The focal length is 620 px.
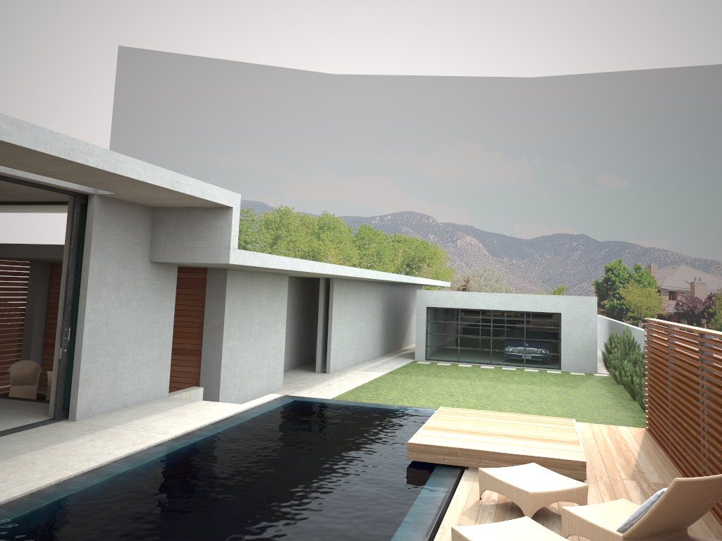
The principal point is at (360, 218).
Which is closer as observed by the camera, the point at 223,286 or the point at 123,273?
the point at 123,273

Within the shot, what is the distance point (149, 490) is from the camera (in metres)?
6.07

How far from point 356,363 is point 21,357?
11.2m

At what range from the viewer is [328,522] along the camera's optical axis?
543 cm

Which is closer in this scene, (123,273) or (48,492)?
(48,492)

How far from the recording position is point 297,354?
20746 millimetres

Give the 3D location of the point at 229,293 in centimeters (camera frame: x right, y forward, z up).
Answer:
(-278, 1316, -159)

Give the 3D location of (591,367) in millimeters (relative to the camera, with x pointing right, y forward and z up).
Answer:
(8482, 22887, -5482)

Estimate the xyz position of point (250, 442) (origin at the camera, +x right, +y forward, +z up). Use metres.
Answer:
(-1.43, 8.07, -2.91)

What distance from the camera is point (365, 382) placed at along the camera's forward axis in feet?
58.6

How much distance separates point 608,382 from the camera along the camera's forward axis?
796 inches

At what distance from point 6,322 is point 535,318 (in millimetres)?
17644

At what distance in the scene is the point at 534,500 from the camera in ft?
18.2

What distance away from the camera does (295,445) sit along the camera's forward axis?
8004 mm

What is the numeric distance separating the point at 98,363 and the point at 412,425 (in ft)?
15.8

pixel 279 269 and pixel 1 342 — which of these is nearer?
pixel 279 269

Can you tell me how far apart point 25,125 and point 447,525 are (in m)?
5.43

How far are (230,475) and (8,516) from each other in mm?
2104

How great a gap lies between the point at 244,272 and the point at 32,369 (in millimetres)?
4694

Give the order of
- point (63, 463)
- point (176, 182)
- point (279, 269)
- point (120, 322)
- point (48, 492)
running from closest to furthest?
point (48, 492) → point (63, 463) → point (176, 182) → point (120, 322) → point (279, 269)

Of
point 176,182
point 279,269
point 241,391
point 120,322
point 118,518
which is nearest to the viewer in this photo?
point 118,518

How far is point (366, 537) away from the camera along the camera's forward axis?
16.8ft

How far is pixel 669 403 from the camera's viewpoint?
805 centimetres
